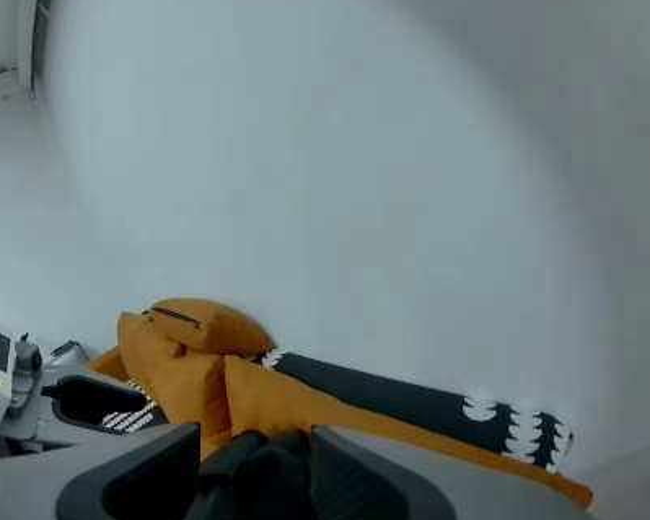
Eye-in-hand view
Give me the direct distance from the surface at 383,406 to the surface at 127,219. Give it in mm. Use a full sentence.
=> A string stretched from the surface at 383,406 to the surface at 127,219 would measure 1005 millimetres.
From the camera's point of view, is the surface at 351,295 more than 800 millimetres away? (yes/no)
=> No
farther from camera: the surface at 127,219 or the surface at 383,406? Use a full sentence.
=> Checking the surface at 127,219 against the surface at 383,406, the farther from the camera turns out to be the surface at 127,219.
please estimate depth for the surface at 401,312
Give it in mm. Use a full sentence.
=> Seen from the camera, the surface at 401,312 lies at a depth of 360 millimetres.
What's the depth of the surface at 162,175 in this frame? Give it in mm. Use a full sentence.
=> From the viewpoint of this photo, the surface at 162,175 is 557 millimetres away.
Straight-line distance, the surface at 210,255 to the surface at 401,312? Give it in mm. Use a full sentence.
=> Between the surface at 210,255 and the surface at 401,312, the distance is 443 millimetres.
